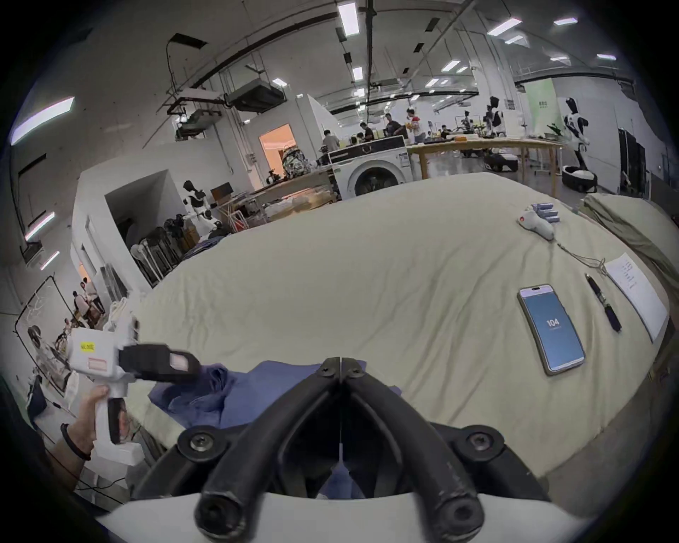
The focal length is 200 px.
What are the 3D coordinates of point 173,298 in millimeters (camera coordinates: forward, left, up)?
(644, 689, -111)

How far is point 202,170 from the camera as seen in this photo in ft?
14.469

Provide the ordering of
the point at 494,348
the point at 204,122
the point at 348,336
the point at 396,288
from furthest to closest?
the point at 204,122
the point at 396,288
the point at 348,336
the point at 494,348

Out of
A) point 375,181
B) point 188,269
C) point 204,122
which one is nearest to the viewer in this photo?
point 188,269

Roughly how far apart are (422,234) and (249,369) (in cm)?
49.6

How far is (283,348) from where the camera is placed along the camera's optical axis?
12.71 inches

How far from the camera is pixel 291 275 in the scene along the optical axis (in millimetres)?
516

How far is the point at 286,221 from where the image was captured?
105.9cm

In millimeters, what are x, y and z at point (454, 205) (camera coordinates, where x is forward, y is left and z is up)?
(585, -387, 223)

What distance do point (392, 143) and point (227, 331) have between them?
152.3 centimetres

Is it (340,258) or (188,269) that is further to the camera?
(188,269)

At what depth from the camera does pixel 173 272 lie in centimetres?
96.8

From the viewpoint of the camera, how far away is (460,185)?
752mm

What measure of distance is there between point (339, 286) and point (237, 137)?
6.852 m

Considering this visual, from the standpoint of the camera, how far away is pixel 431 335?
25.7 centimetres

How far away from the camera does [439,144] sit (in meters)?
1.208

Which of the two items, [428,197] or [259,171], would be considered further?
[259,171]

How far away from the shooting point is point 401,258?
43.5 cm

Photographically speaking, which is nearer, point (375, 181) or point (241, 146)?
point (375, 181)

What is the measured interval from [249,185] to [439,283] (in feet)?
21.564

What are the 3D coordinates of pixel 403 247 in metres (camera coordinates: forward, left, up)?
(0.466, -0.154, 0.057)

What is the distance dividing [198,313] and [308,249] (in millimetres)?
396

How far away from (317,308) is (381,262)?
0.175 meters
